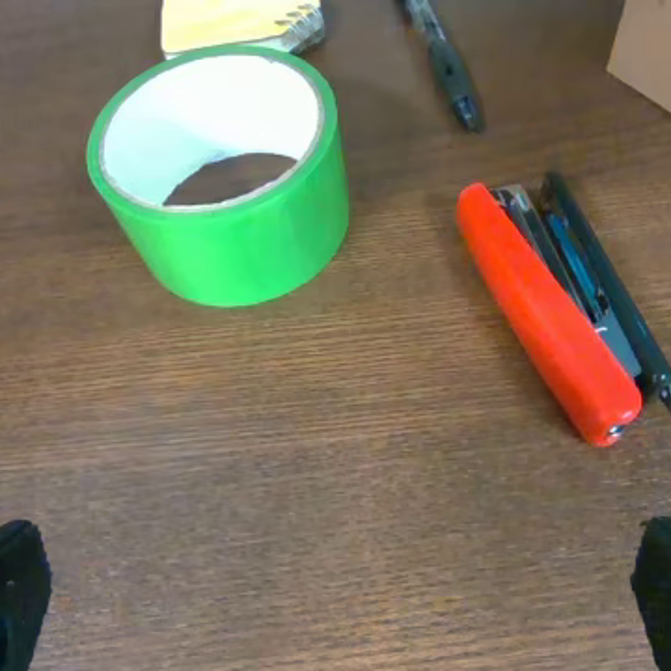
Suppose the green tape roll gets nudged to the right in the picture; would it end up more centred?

yes

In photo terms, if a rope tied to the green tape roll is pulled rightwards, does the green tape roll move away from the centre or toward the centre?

toward the centre

